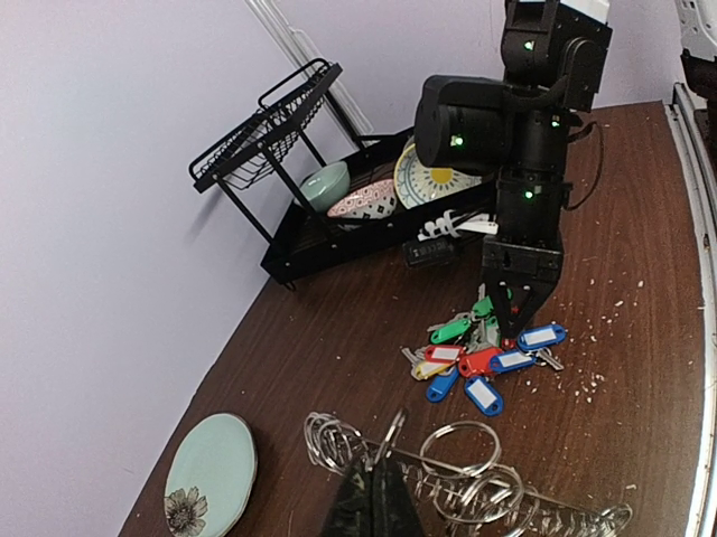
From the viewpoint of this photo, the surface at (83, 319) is 18.7 inches away.
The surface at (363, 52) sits 28.3 inches from the camera.
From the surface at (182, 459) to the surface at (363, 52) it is 33.4 inches.
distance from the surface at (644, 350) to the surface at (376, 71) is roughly 29.4 inches
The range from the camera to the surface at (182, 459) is 18.8 inches.
